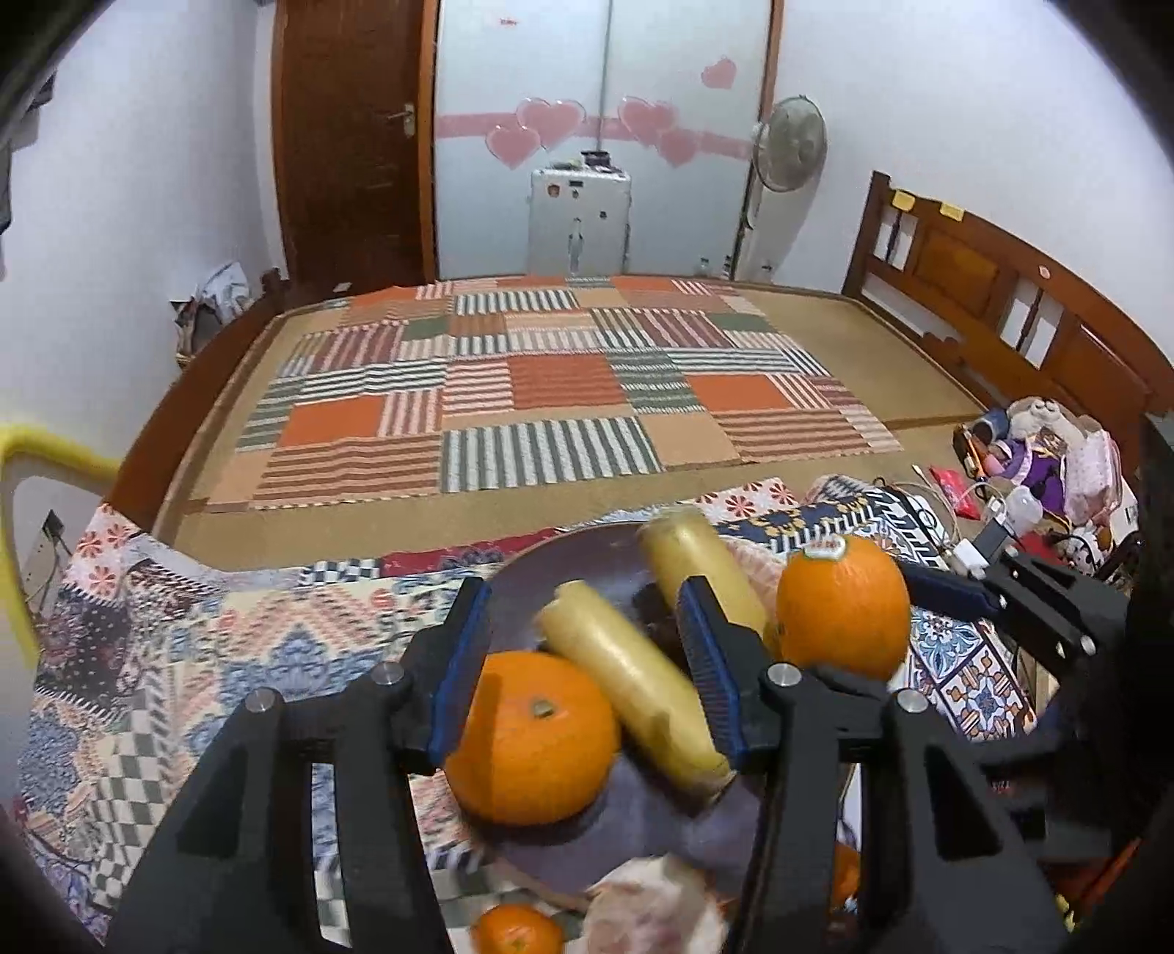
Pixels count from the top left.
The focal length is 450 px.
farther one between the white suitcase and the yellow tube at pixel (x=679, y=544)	the white suitcase
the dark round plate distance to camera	5.6 inches
